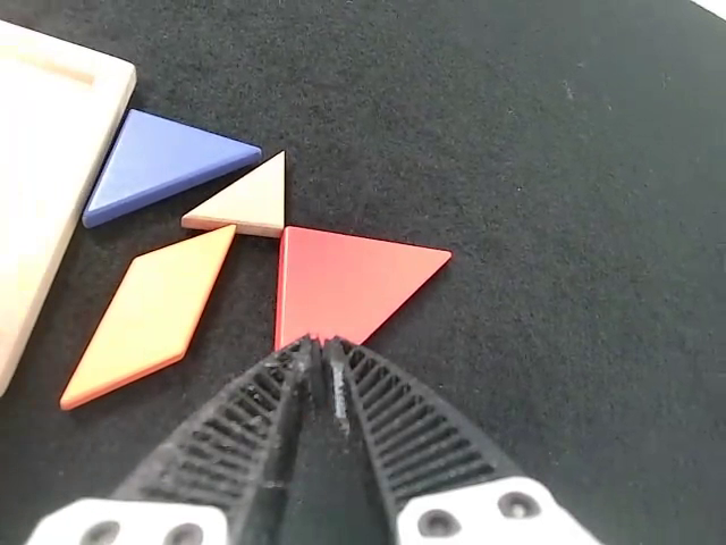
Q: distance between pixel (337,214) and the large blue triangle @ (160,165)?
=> 2.5 inches
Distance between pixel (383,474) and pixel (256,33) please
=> 7.5 inches
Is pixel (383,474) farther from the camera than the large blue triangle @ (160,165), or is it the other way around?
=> the large blue triangle @ (160,165)
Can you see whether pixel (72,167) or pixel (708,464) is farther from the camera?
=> pixel (708,464)
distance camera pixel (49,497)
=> 5.3 inches
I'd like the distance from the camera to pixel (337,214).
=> 7.7 inches
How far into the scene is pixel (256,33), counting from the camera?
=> 8.6 inches
